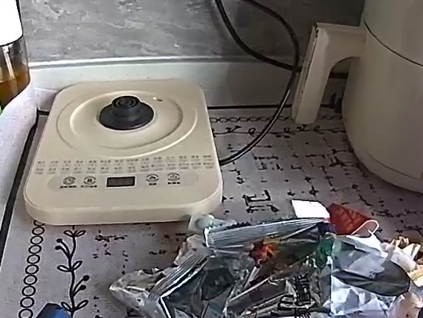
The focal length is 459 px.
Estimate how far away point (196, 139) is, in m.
0.438
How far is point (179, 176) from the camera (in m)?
0.388
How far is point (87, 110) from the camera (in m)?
0.467
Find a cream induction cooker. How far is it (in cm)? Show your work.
Position in the image: (124, 153)
Endpoints: (33, 155), (215, 148)
Apparent size = sqrt((215 - 33)^2 + (155 - 148)^2) = 182 px
Physical size ≈ 17.2 cm
Distance = focal length * physical size / apparent size = 459 * 17.2 / 182 = 43.4 cm
